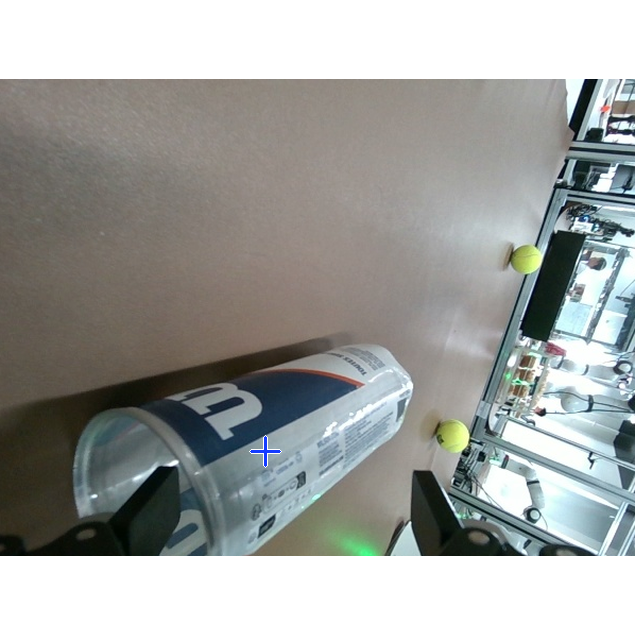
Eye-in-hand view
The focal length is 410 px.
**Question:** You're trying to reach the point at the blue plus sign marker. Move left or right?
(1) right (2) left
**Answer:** (2)

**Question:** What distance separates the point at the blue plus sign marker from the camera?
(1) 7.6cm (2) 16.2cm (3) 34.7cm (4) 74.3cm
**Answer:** (2)

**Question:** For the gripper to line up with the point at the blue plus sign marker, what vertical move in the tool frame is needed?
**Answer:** 1.8cm up

